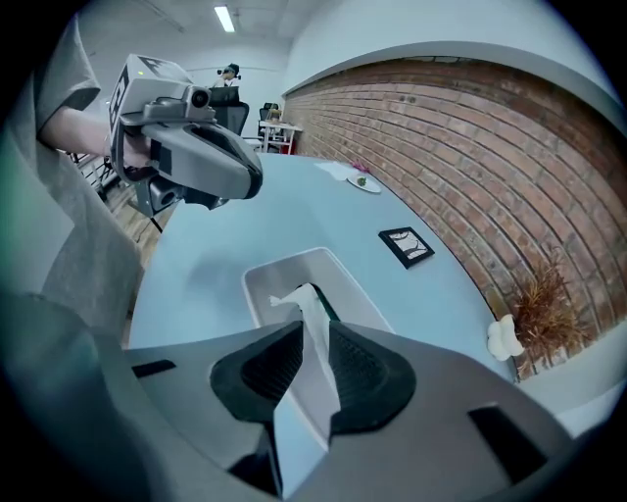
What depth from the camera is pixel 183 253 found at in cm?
21.3

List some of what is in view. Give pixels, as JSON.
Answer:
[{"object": "tissue box", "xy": [260, 287]}, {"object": "white tissue", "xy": [305, 305]}]

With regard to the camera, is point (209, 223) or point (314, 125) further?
point (314, 125)

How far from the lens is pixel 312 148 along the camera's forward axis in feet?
5.063

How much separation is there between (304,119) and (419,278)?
246.4 cm

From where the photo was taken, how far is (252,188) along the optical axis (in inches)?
3.88

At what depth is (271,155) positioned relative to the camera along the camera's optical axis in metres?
0.629

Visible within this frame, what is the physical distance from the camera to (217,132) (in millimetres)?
105

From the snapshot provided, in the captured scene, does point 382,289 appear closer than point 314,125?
Yes

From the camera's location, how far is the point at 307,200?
40.4cm

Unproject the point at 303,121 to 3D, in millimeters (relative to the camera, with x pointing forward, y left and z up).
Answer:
(1776, 183, 1905)

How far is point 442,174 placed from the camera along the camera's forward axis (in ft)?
1.363

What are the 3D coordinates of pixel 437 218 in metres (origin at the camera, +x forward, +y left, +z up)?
(0.465, -0.465, 0.121)

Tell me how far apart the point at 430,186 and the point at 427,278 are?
406 mm

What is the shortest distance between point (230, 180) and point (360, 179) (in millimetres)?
590

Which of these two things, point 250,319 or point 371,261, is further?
point 371,261

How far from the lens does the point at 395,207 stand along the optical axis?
20.59 inches

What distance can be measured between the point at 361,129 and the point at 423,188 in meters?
0.604
